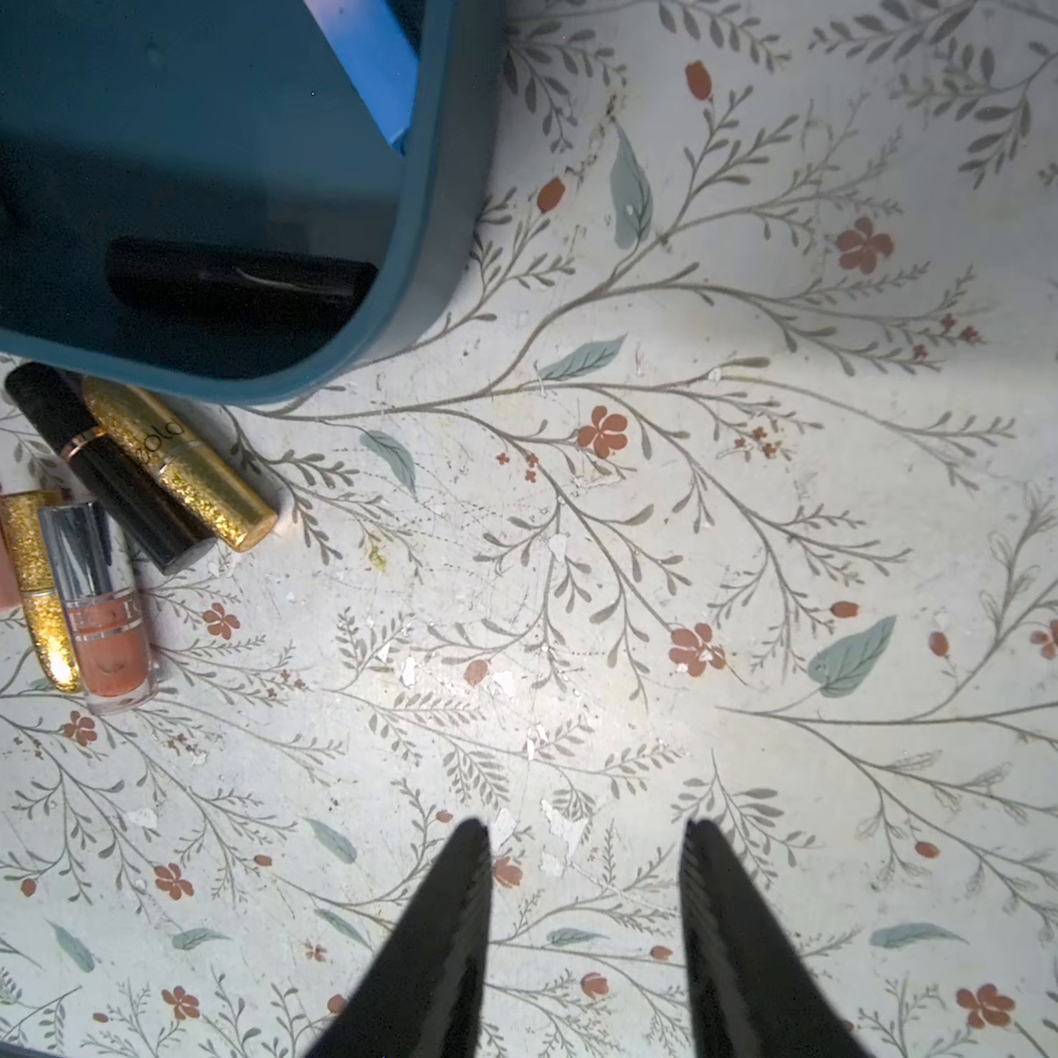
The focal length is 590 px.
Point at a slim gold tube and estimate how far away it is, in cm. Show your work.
Location: (17, 509)
Endpoints: (29, 491), (48, 678)
Size in the image = sqrt((48 - 29)^2 + (678 - 491)^2) = 188 px
Actual size ≈ 6.5 cm
Depth = focal length * actual size / size in the image = 590 * 6.5 / 188 = 20.4 cm
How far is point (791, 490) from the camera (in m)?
0.188
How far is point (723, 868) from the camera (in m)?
0.081
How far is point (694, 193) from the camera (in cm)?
17.5
